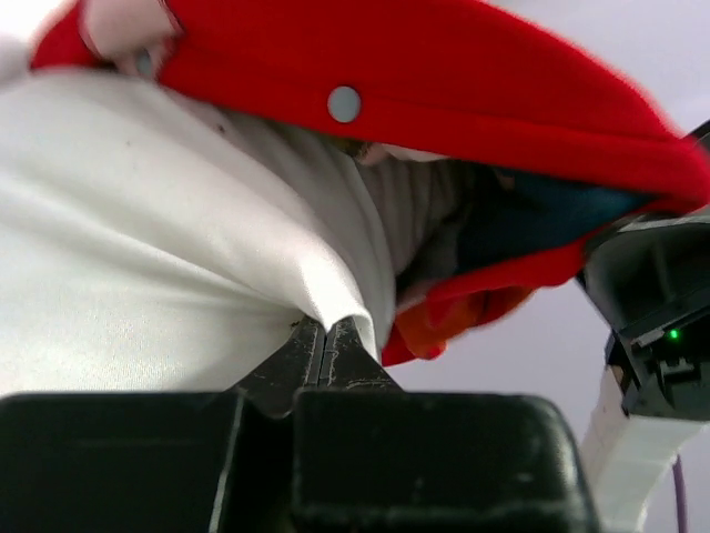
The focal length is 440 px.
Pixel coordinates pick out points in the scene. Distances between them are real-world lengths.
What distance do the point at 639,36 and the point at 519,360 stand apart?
0.543 meters

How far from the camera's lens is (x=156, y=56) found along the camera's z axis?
0.573ft

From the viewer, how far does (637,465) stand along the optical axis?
0.361 meters

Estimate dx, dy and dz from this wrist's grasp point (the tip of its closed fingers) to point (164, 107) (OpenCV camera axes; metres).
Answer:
(-0.067, -0.082, 0.023)

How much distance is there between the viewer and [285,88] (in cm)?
17.1

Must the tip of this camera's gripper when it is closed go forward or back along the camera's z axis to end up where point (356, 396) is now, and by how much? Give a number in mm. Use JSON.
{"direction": "back", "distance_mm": 114}

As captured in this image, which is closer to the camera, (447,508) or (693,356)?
(447,508)

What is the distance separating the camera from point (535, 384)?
0.746 metres

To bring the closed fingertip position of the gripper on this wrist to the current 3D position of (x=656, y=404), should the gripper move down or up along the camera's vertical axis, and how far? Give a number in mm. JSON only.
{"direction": "down", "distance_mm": 76}

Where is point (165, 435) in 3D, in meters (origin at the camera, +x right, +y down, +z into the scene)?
(-0.014, 0.012, 0.033)

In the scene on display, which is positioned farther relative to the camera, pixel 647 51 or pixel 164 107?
pixel 647 51

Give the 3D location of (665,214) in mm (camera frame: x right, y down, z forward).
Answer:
(114, -20, 154)

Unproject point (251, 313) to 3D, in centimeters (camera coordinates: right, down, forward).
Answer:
(-3.5, 1.6, 15.8)

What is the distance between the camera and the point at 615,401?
0.331m

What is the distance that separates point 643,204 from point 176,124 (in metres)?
0.176

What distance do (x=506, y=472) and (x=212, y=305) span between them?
139mm

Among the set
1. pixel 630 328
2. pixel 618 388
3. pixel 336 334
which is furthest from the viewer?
pixel 618 388

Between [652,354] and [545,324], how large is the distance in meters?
0.490

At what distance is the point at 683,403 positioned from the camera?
0.278 meters

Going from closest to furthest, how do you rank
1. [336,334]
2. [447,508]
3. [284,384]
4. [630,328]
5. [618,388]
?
[447,508] < [284,384] < [336,334] < [630,328] < [618,388]

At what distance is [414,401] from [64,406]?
28mm

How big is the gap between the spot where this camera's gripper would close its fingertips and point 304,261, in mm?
24

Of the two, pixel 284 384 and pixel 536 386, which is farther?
pixel 536 386

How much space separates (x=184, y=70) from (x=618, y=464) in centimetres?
42.8

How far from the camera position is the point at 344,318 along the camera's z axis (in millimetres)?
129

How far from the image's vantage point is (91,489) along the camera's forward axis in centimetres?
3.0

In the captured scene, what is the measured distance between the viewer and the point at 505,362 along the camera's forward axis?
2.497 ft
